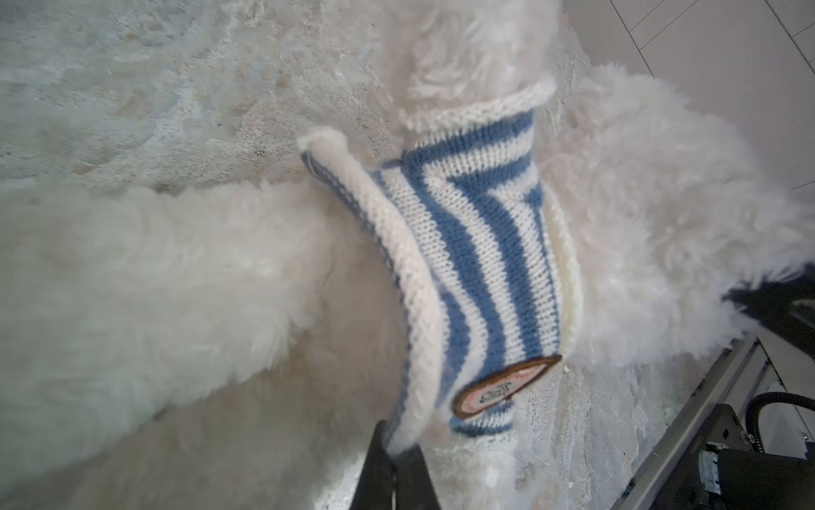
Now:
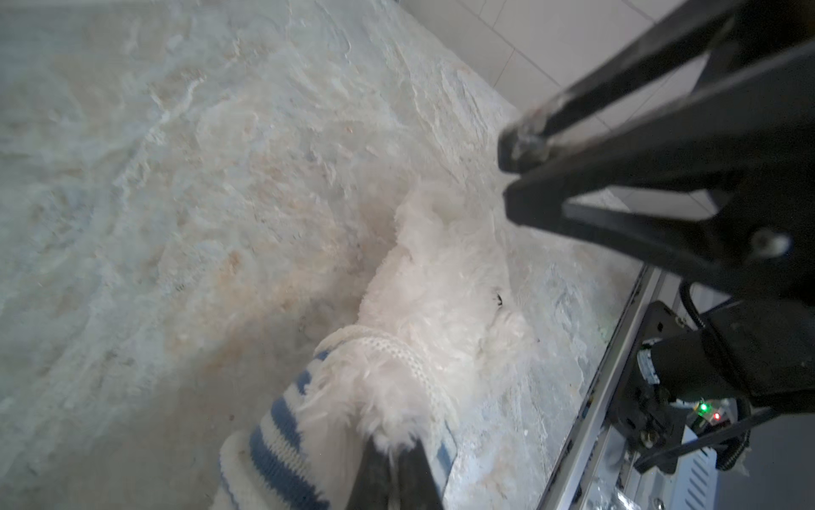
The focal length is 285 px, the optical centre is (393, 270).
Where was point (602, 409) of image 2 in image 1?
[651, 495]
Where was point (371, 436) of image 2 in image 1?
moved
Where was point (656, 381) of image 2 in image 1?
[716, 491]
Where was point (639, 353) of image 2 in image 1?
[702, 453]
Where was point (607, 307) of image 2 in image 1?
[674, 388]
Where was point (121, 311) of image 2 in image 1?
[190, 146]
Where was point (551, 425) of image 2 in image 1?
[597, 488]
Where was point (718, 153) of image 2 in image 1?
moved
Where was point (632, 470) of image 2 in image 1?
out of view
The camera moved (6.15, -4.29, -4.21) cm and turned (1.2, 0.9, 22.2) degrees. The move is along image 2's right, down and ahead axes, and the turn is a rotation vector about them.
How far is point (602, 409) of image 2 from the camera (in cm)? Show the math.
Match in image 1: (651, 495)
Lens distortion: small, but non-square pixels can throw off triangulation
Depth by eye ≈ 29.5 cm
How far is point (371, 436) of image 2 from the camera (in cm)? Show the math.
Match in image 1: it moved, so can't triangulate
Depth by eye ≈ 8.1 cm
